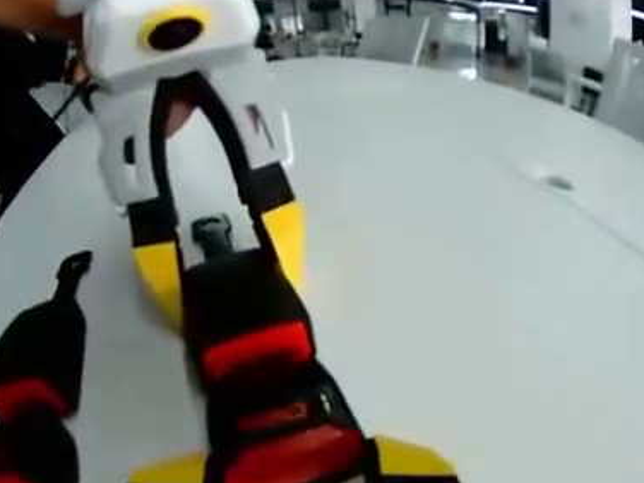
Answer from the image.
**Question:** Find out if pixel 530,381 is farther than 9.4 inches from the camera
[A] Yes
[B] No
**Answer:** [B] No

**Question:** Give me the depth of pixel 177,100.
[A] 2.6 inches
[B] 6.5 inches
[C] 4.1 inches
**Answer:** [B] 6.5 inches

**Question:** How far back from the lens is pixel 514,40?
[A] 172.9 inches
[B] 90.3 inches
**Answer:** [A] 172.9 inches

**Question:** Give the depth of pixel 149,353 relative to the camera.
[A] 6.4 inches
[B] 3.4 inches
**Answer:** [A] 6.4 inches

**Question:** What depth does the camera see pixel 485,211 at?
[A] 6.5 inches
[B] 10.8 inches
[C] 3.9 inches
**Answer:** [B] 10.8 inches

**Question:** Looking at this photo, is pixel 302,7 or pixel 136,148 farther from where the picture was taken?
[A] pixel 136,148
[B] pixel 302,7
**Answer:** [B] pixel 302,7

